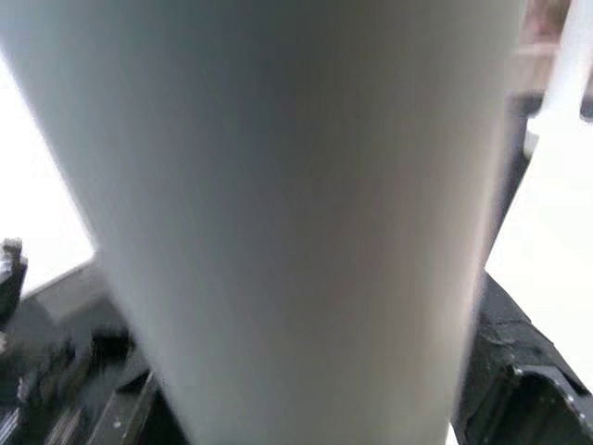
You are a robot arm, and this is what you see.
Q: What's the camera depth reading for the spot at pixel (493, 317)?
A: 0.067 m
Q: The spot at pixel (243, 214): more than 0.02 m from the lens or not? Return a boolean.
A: true
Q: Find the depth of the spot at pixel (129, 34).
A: 0.036 m
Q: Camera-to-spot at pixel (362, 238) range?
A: 0.046 m
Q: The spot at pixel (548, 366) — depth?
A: 0.060 m
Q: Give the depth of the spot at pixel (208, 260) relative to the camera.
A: 0.048 m
